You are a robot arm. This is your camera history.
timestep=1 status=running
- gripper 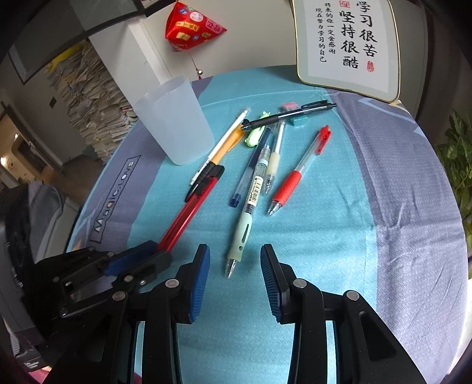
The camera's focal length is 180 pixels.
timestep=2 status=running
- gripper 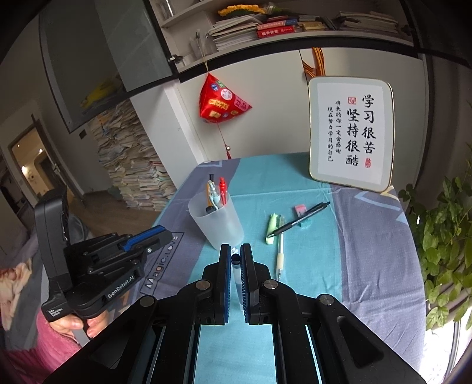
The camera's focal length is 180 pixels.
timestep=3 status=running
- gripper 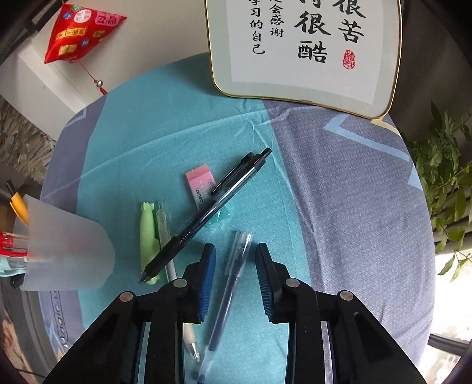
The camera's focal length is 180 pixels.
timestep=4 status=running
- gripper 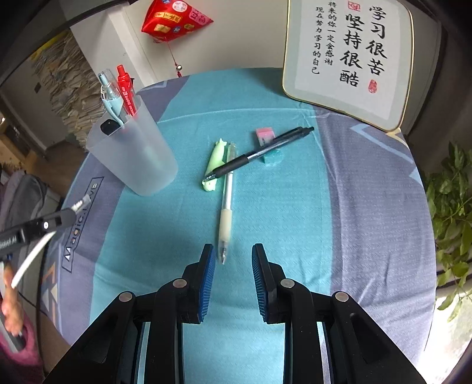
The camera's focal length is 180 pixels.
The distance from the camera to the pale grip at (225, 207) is 17 centimetres.
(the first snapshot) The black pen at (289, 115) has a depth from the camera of 20 centimetres.
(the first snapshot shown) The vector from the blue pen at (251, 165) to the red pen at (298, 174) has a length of 5 centimetres.
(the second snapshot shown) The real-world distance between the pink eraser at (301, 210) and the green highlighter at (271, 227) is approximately 7 centimetres.
